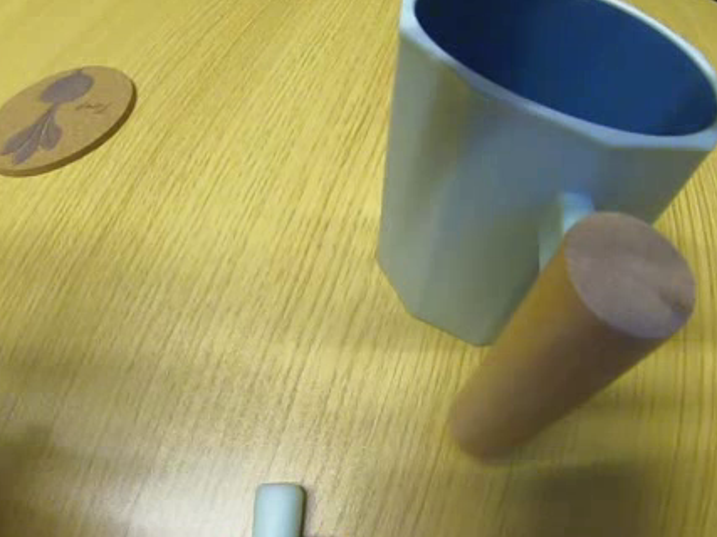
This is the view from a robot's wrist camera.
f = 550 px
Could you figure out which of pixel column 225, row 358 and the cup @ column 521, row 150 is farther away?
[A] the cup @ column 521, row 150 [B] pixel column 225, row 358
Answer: B
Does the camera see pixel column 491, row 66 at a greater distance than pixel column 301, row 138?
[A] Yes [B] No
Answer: B
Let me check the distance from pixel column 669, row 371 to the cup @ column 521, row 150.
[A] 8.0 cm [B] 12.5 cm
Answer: B
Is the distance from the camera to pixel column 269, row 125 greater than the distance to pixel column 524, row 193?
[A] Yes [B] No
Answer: A
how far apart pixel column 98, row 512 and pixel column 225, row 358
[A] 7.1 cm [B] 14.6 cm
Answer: A
